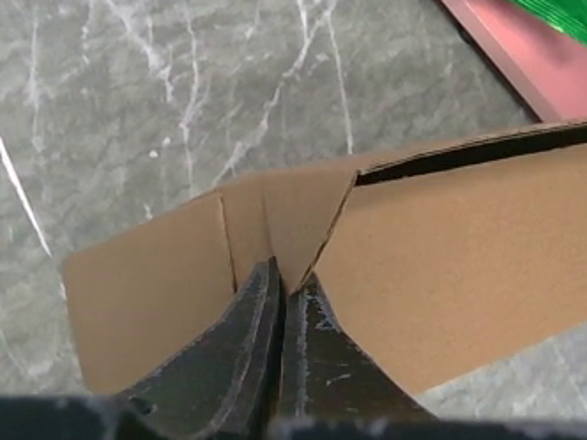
For the surface at 421,46 versus the surface at 89,9, closer to the camera is the surface at 89,9.
Relative to the camera, the surface at 160,156 is deeper than the surface at 480,264 by 16.6cm.
The surface at 195,379 is at a depth of 8.6cm.
Measured from the camera, the surface at 432,83 sits behind the surface at 301,273 by 33.1cm.
Straight-line distance, the surface at 160,156 to the surface at 432,83: 20.7cm.
